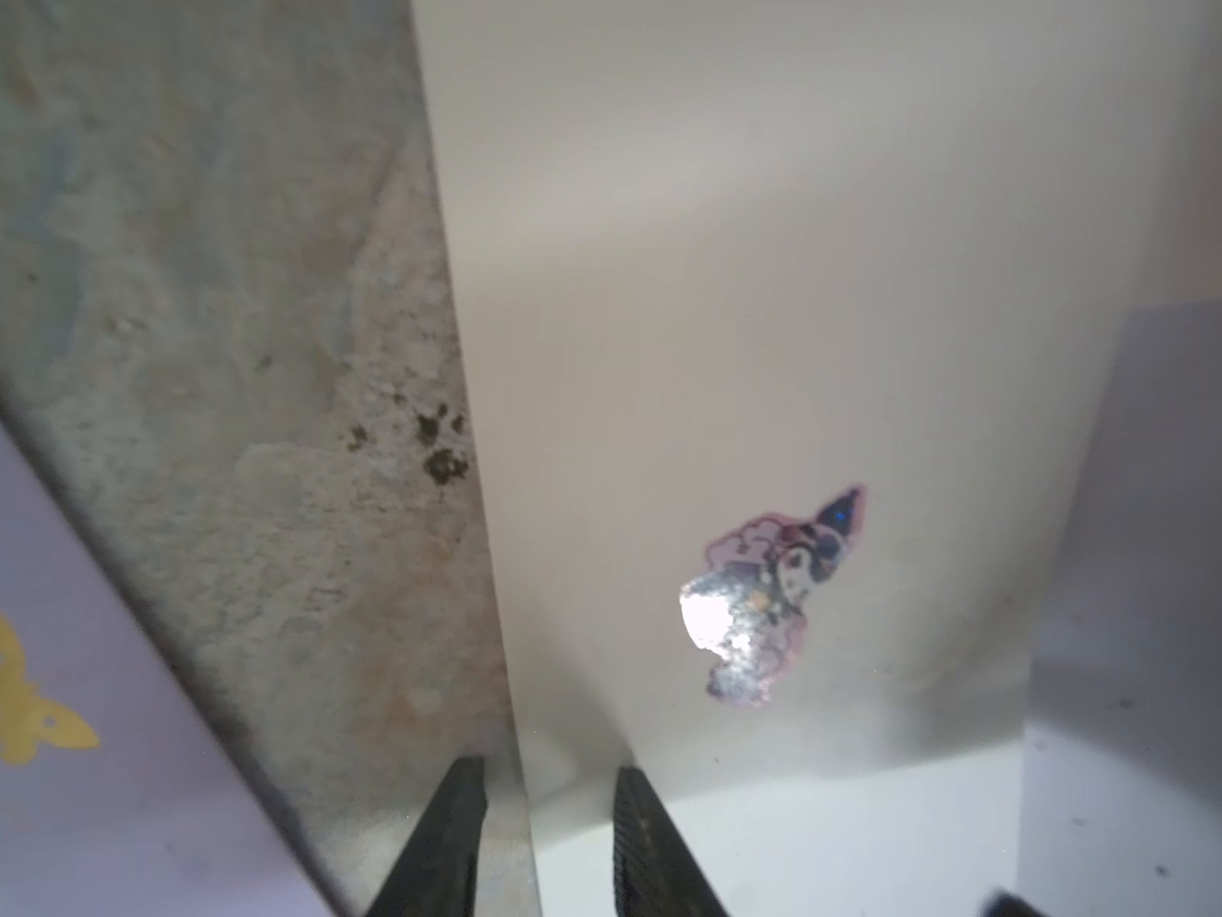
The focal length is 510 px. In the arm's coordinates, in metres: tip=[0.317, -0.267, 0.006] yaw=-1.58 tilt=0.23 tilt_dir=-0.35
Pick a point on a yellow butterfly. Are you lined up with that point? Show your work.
Yellow butterfly: pixel (9, 686)
Going straight down, the gripper lands at: (533, 779)
Offset right in the image ≈ -0.084 m
Offset up in the image ≈ 0.024 m
Image right, in the arm's axes = (cos(yaw), sin(yaw)) = (cos(-1.58), sin(-1.58)) = (-0.009, -1.000)
Image up, in the arm's axes = (-sin(yaw), cos(yaw)) = (1.000, -0.009)
Move = offset right × image right + offset up × image up = -0.084 × (-0.009, -1.000) + 0.024 × (1.000, -0.009) = (0.025, 0.084) m
New position = tip + move = (0.317, -0.267) + (0.025, 0.084) = (0.342, -0.183) m
Length of the move = √(0.025² + 0.084²) = 0.088 m
Lined up (within 0.02 m)? 0.088 ≥ 0.02, so no
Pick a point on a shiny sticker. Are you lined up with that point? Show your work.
Shiny sticker: pixel (775, 587)
Going straight down, the gripper lands at: (533, 779)
Offset right in the image ≈ 0.042 m
Offset up in the image ≈ 0.035 m
Image right, in the arm's axes = (cos(yaw), sin(yaw)) = (cos(-1.58), sin(-1.58)) = (-0.009, -1.000)
Image up, in the arm's axes = (-sin(yaw), cos(yaw)) = (1.000, -0.009)
Move = offset right × image right + offset up × image up = 0.042 × (-0.009, -1.000) + 0.035 × (1.000, -0.009) = (0.035, -0.042) m
New position = tip + move = (0.317, -0.267) + (0.035, -0.042) = (0.352, -0.309) m
Length of the move = √(0.035² + (-0.042)²) = 0.055 m
Lined up (within 0.02 m)? 0.055 ≥ 0.02, so no
